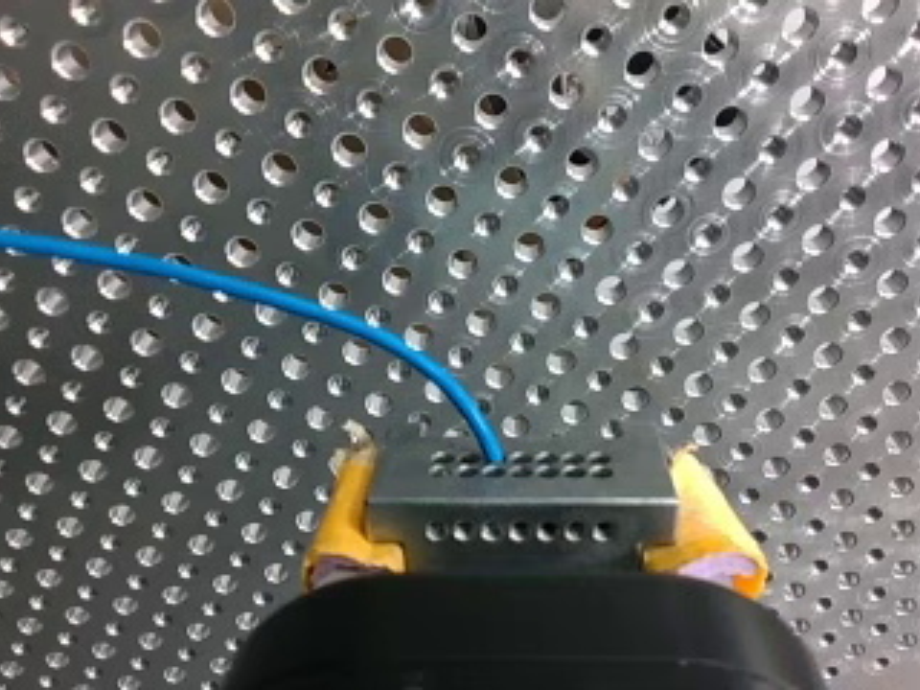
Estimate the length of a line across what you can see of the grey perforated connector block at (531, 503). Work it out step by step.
Physical size: about 4.0 cm
Edges: (368, 511), (675, 497)
Apparent size = sqrt((675 - 368)^2 + (511 - 497)^2) = 307 px
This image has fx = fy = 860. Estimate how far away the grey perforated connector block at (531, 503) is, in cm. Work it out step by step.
Distance = focal length * physical size / apparent size = 860 * 4.0 / 307 = 11.2 cm
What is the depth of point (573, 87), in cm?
22.7
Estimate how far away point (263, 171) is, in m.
0.24
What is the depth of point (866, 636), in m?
0.34
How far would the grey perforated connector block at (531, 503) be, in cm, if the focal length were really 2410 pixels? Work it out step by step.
Distance = focal length * physical size / apparent size = 2410 * 4.0 / 307 = 31.4 cm
